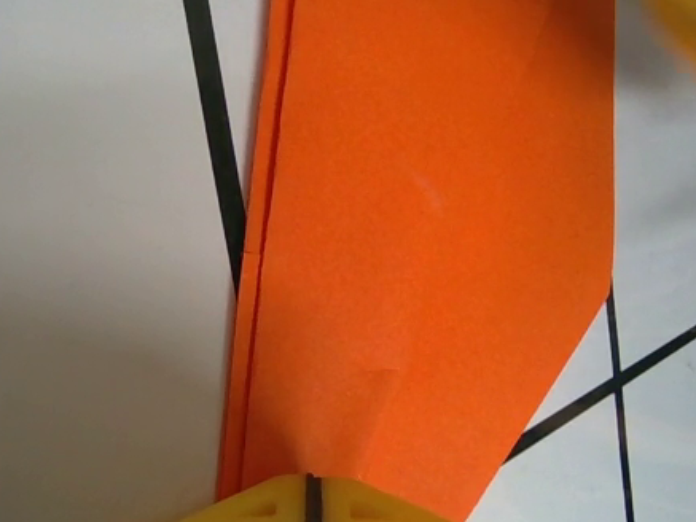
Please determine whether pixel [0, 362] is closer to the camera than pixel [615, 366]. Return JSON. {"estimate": true}
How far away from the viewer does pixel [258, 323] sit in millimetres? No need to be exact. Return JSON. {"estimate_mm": 91}
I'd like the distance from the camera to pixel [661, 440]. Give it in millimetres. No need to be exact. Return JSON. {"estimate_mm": 176}
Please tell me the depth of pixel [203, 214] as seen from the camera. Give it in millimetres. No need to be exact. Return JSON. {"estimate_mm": 85}
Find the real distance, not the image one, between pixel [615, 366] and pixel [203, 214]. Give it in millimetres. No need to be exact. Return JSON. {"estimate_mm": 118}
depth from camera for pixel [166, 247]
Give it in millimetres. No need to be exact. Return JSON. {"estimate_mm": 82}
